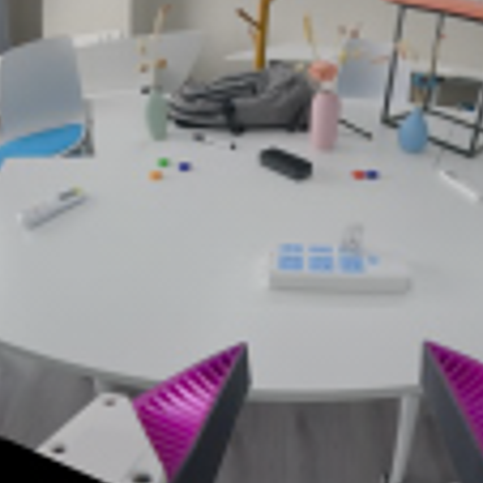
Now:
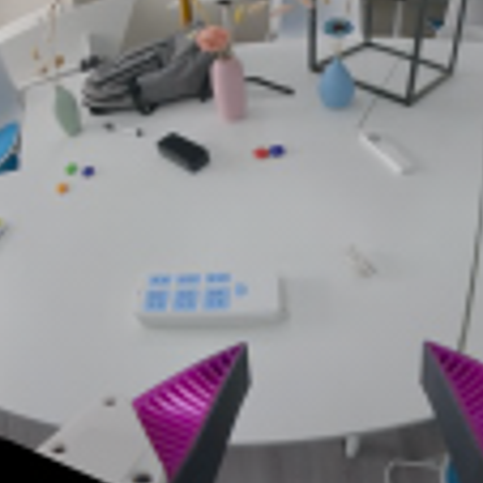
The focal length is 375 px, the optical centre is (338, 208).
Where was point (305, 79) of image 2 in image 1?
[379, 128]
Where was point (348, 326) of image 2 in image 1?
[462, 298]
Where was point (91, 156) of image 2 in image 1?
[184, 156]
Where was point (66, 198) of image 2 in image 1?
[159, 184]
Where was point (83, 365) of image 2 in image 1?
[194, 320]
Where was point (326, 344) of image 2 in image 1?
[448, 309]
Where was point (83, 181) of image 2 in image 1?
[178, 173]
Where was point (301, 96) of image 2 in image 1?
[377, 141]
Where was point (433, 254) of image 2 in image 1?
out of view
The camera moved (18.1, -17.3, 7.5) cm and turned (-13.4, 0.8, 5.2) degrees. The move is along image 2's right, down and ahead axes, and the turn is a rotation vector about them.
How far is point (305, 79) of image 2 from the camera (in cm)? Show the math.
Same point in image 1: (379, 128)
Lens distortion: too large to triangulate
Depth by eye ≈ 107.1 cm
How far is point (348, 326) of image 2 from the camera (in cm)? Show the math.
Same point in image 1: (462, 298)
Lens distortion: too large to triangulate
Depth by eye ≈ 50.1 cm
